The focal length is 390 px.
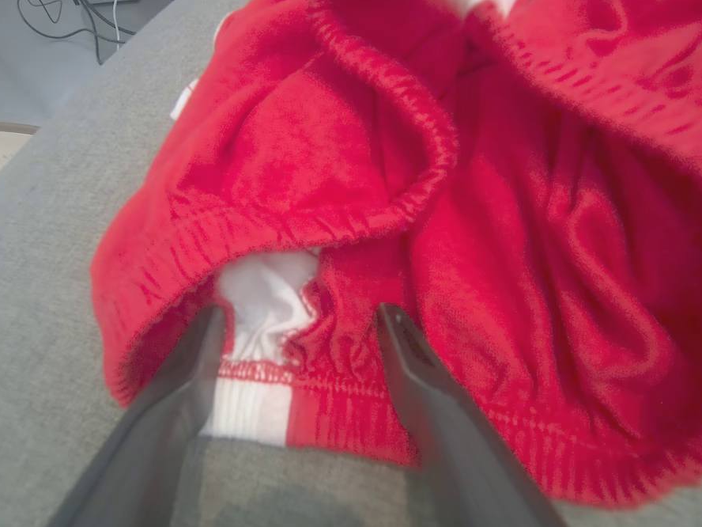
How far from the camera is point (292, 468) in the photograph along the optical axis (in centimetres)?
9.3

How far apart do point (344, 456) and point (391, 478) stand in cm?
1.2

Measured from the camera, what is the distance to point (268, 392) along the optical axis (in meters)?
0.09

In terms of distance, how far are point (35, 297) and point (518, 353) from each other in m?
0.15

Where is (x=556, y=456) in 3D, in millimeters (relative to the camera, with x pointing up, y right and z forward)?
(-39, 41, 83)

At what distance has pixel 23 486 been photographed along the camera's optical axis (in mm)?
92

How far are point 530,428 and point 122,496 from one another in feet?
0.26

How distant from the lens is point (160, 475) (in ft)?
0.21

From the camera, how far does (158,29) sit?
0.22 m

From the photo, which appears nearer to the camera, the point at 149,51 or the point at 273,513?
the point at 273,513

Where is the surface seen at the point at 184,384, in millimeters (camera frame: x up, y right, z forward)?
(-25, -34, 76)

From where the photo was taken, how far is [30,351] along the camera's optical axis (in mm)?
112

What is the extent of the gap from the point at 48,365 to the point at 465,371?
11.9cm

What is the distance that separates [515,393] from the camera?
0.293 feet

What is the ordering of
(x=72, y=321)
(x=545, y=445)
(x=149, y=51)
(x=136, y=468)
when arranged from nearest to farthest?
(x=136, y=468)
(x=545, y=445)
(x=72, y=321)
(x=149, y=51)

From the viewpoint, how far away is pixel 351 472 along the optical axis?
0.302 ft

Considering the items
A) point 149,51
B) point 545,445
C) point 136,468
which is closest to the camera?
point 136,468

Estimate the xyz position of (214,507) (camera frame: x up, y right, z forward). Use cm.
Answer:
(-5.8, -3.2, 8.9)

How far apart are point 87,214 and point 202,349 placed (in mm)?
97

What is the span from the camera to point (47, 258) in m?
0.13

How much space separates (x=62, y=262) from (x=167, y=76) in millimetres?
113

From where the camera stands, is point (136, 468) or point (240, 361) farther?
point (240, 361)

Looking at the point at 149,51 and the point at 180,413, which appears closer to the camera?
the point at 180,413
